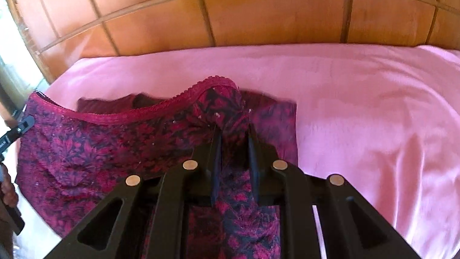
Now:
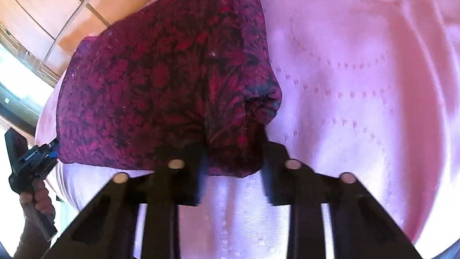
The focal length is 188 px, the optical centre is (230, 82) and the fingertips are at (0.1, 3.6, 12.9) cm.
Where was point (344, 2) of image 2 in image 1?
[356, 154]
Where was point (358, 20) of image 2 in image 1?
[362, 173]
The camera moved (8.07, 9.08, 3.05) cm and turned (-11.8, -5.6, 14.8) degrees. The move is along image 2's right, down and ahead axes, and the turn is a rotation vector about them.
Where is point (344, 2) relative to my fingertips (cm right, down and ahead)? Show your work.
In image 1: (356, 154)
Lens distortion: too large to triangulate
Estimated depth: about 15.8 cm
Right of the camera: about 12.0 cm
Down from the camera: about -8.4 cm
Offset = (right, down, depth) - fingertips = (12.0, -8.4, 15.8) - (0.1, 3.6, 12.9) = (11.9, -12.0, 2.9) cm
Between the fingers? no
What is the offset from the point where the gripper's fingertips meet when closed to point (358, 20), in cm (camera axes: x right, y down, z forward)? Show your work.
In image 1: (362, 173)
Lens distortion: too large to triangulate
Estimated depth: about 14.0 cm
Right of the camera: about 12.1 cm
Down from the camera: about -5.9 cm
Offset = (right, down, depth) - fingertips = (12.1, -5.9, 14.0) - (0.1, 3.6, 12.9) = (12.0, -9.5, 1.1) cm
Between the fingers? no
